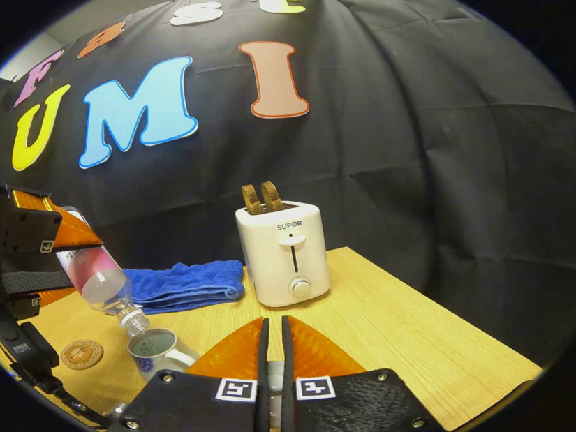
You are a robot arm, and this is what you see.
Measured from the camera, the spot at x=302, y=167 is 0.549 m away.
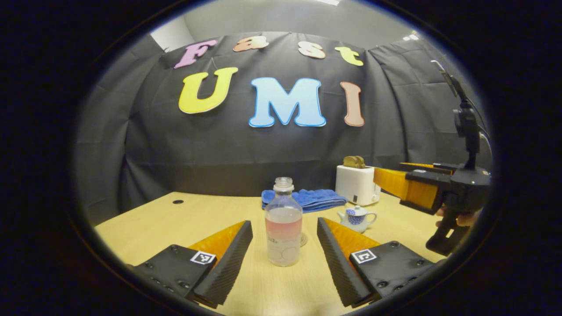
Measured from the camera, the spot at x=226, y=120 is 0.620 m away.
